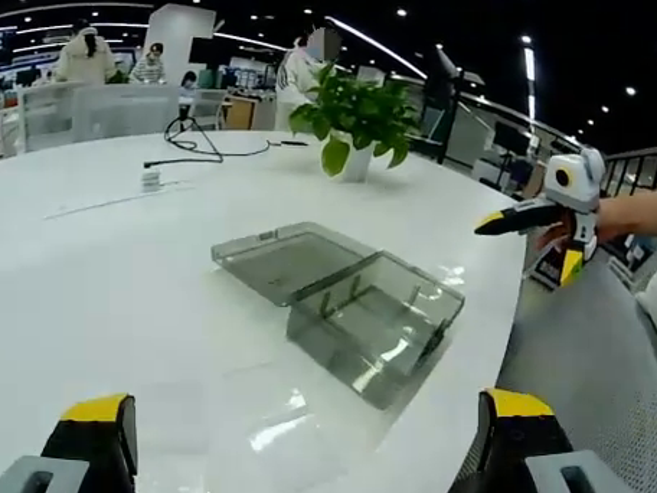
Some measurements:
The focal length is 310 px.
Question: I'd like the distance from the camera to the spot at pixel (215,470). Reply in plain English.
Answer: It's 142 mm away.

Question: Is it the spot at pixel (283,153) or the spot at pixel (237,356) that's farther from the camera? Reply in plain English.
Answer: My answer is the spot at pixel (283,153).

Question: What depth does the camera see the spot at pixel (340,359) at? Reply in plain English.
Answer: The spot at pixel (340,359) sits about 227 mm away.

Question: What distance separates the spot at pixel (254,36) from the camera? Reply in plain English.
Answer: 4893 mm.

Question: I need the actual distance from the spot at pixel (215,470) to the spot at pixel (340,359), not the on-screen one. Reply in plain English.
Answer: About 127 mm, straight-line.

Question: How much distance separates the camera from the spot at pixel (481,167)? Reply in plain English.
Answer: The spot at pixel (481,167) sits about 5019 mm away.

